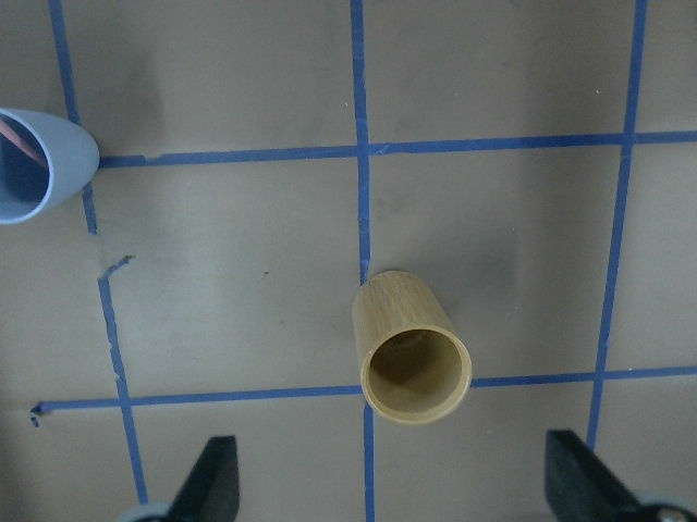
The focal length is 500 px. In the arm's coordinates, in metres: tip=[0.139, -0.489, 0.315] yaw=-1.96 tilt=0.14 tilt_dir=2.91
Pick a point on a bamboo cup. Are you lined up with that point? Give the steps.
Bamboo cup: at (415, 363)
Where the gripper would land: (357, 247)
Error right in the image ≈ 0.048 m
Error up in the image ≈ -0.097 m
Image right, in the arm's axes = (cos(yaw), sin(yaw)) = (cos(-1.96), sin(-1.96)) = (-0.379, -0.925)
Image up, in the arm's axes = (-sin(yaw), cos(yaw)) = (0.925, -0.379)
Move = error right * image right + error up * image up = 0.048 * (-0.379, -0.925) + (-0.097) * (0.925, -0.379) = (-0.108, -0.008) m
Target = tip + move = (0.139, -0.489) + (-0.108, -0.008) = (0.031, -0.497) m
Length of the move = sqrt((-0.108)^2 + (-0.008)^2) = 0.108 m
Lined up (within 0.02 m)? 0.108 >= 0.02, so no
